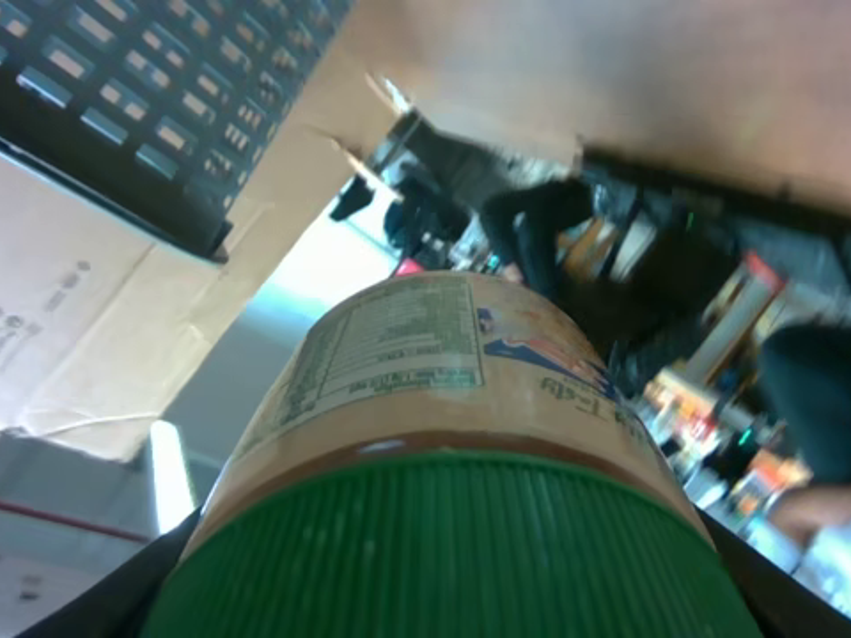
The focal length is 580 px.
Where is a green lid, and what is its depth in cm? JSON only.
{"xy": [440, 543], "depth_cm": 5.5}
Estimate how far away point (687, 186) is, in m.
0.428
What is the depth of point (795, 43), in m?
0.256
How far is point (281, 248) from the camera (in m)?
0.912
